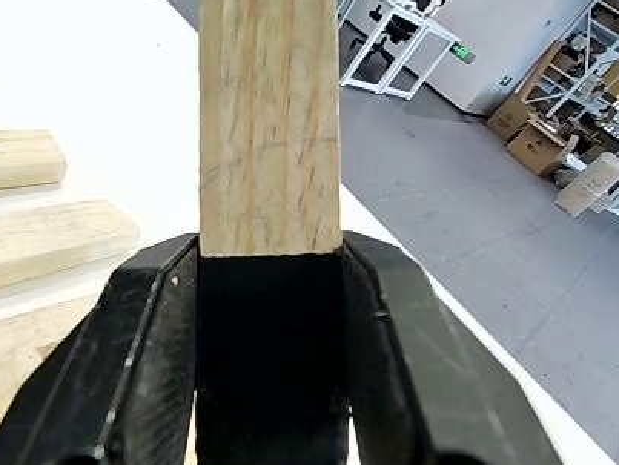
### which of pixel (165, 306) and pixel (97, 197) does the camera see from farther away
pixel (97, 197)

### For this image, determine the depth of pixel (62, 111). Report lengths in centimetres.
about 36.4 cm

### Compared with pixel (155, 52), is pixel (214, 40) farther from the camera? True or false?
false

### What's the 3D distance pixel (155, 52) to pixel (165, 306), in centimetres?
about 54.6 cm

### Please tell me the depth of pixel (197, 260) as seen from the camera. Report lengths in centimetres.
about 9.0 cm

